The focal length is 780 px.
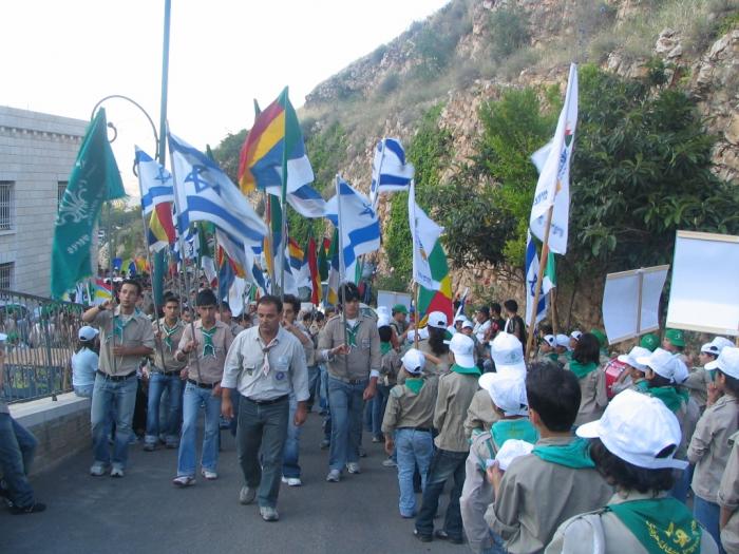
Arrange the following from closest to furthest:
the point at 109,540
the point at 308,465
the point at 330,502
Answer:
the point at 109,540
the point at 330,502
the point at 308,465

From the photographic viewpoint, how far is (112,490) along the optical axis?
24.4ft

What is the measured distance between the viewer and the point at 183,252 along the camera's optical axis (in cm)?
753

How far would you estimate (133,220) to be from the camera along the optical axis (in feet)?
188

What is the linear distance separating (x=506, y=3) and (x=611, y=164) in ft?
59.5

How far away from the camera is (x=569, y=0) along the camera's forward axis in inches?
1078

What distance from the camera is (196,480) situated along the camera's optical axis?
780 cm

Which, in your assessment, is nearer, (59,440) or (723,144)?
(59,440)

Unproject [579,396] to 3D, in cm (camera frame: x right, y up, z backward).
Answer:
(92, -52, -340)

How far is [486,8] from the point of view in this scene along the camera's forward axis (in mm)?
32000

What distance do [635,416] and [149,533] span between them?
15.8 feet

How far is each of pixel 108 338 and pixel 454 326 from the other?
16.5 feet

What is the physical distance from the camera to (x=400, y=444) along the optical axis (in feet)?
22.5

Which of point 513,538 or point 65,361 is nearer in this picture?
point 513,538

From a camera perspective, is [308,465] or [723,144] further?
[723,144]

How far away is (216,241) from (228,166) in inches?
1512

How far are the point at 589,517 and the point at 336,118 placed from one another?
40563mm

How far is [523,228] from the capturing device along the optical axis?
16.0 m

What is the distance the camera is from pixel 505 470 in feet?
11.3

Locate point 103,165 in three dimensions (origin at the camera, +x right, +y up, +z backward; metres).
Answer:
(-2.65, 1.12, -7.75)

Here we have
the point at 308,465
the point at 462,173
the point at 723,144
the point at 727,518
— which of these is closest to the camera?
the point at 727,518

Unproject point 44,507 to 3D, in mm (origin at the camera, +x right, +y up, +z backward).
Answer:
(-2808, -1991, -6715)

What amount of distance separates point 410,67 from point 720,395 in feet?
119
